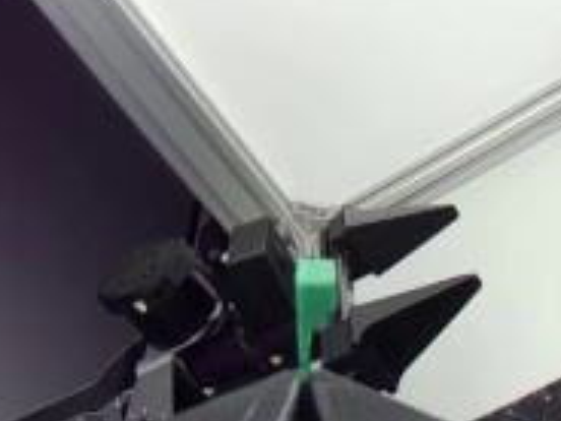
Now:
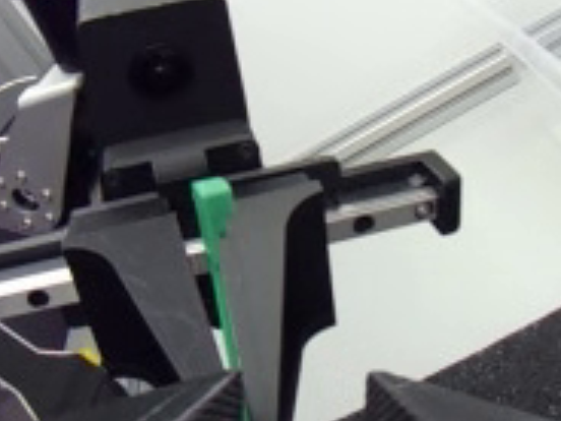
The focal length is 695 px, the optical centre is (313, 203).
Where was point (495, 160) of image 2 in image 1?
out of view
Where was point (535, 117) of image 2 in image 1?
out of view
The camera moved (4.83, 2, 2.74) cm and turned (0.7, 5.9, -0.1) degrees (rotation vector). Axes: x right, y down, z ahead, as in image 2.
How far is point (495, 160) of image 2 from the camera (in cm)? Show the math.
Same point in image 1: out of view, so can't triangulate
Depth ≈ 69.1 cm
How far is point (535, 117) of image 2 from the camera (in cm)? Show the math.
Same point in image 1: out of view, so can't triangulate
Depth ≈ 70.8 cm
